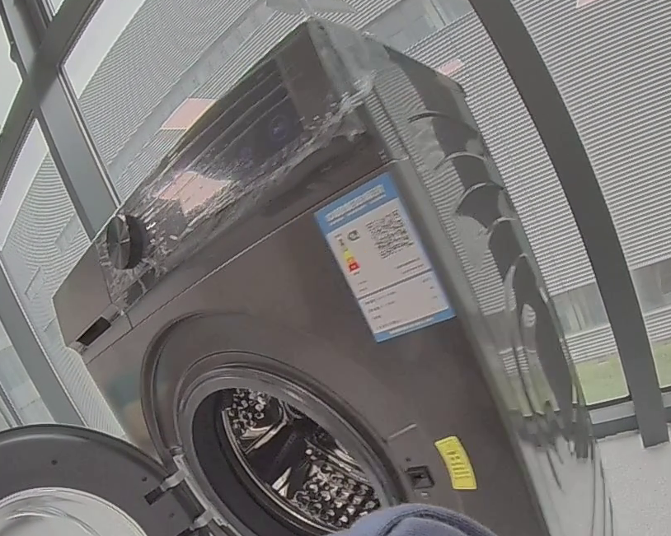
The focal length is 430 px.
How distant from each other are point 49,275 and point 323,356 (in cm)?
236.5

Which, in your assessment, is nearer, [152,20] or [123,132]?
[152,20]

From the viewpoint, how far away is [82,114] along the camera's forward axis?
1657 millimetres

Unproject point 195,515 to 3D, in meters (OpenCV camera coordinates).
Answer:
(-0.212, 0.359, 0.546)

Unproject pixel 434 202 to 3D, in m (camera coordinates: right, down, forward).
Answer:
(0.071, -0.049, 0.311)

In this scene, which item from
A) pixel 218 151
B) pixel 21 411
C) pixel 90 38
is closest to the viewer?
pixel 218 151

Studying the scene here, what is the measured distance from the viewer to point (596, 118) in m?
0.85

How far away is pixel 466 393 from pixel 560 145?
0.67 metres

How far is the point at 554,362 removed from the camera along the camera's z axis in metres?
0.47

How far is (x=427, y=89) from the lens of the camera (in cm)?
43.1

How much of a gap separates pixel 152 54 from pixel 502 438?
1603 millimetres

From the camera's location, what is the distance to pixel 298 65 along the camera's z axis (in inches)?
11.79

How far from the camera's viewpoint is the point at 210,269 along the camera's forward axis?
0.40m

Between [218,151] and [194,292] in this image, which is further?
[194,292]

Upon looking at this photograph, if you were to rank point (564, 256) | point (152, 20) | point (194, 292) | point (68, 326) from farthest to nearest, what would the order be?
point (152, 20), point (564, 256), point (68, 326), point (194, 292)

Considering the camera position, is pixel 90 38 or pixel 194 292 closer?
pixel 194 292

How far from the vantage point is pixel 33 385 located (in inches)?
102.23

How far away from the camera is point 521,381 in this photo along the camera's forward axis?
33.1 cm

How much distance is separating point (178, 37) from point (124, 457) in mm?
1327

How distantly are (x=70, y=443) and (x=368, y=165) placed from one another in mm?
522

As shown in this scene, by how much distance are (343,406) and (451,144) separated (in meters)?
0.28

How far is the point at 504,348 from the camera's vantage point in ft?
1.05

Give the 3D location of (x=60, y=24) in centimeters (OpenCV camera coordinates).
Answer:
(-113.0, -106.9, 153.9)
